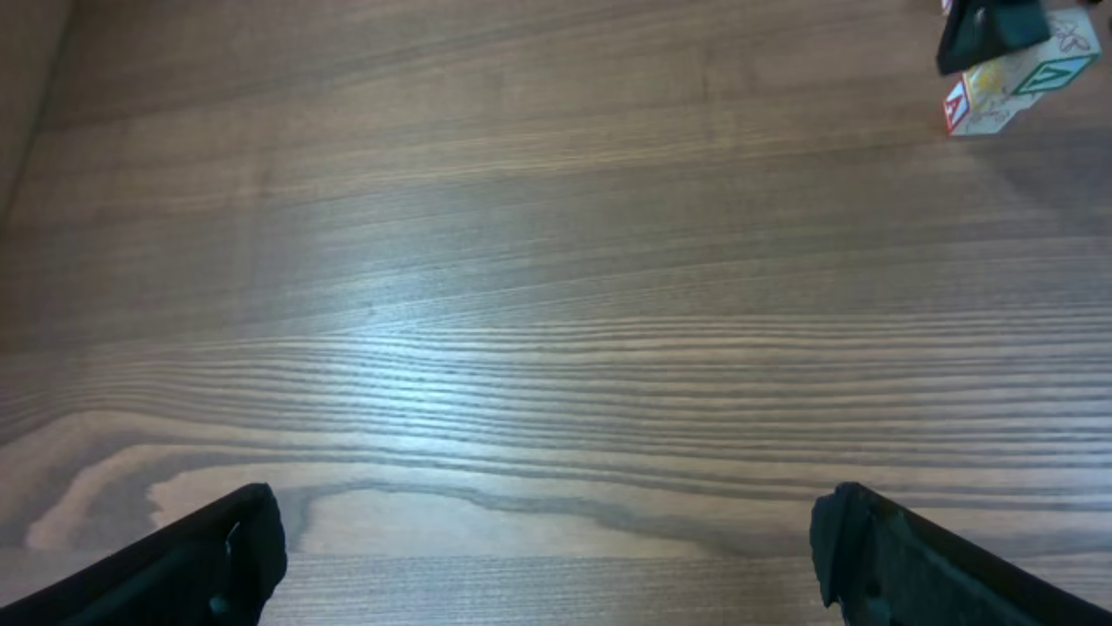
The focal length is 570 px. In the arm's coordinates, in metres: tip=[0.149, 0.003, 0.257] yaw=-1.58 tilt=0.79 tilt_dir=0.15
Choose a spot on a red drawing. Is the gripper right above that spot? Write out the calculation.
Red drawing: at (1071, 40)
Spot straight below the gripper: (626, 507)
Offset right in the image ≈ 0.251 m
Offset up in the image ≈ 0.239 m
Image right, in the arm's axes = (cos(yaw), sin(yaw)) = (cos(-1.58), sin(-1.58)) = (-0.009, -1.000)
Image up, in the arm's axes = (-sin(yaw), cos(yaw)) = (1.000, -0.009)
Move = offset right × image right + offset up × image up = 0.251 × (-0.009, -1.000) + 0.239 × (1.000, -0.009) = (0.237, -0.253) m
Goal = tip + move = (0.149, 0.003) + (0.237, -0.253) = (0.386, -0.250) m
Length of the move = √(0.237² + (-0.253)²) = 0.347 m
Lined up (within 0.02 m)? 0.347 ≥ 0.02, so no
